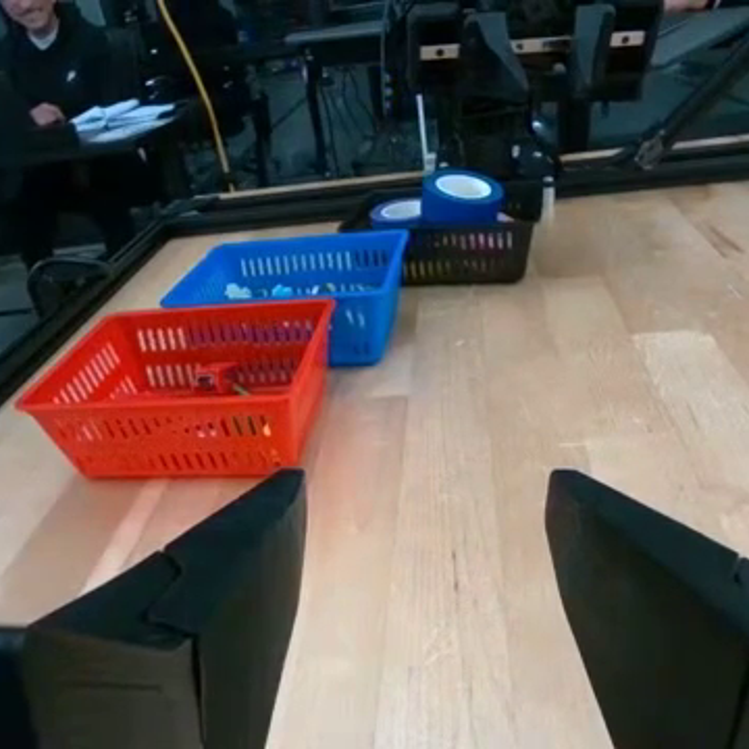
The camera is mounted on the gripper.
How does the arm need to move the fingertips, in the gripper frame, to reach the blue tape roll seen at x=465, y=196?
Head 2.7 inches right, 0.5 inches up and 17.4 inches forward.

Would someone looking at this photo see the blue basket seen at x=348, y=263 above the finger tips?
Yes.

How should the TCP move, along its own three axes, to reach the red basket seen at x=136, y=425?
The TCP reaches the red basket seen at x=136, y=425 after a tool-frame translation of 5.0 inches left, 3.3 inches down and 8.6 inches forward.

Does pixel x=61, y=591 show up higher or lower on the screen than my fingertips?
In the picture, pixel x=61, y=591 appears lower than the fingertips.

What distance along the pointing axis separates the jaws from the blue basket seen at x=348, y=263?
16.3 inches from the fingertips.

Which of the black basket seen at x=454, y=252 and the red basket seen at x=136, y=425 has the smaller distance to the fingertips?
The closer one is the red basket.

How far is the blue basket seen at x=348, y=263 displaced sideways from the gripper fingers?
About 0.9 inches left, I think.

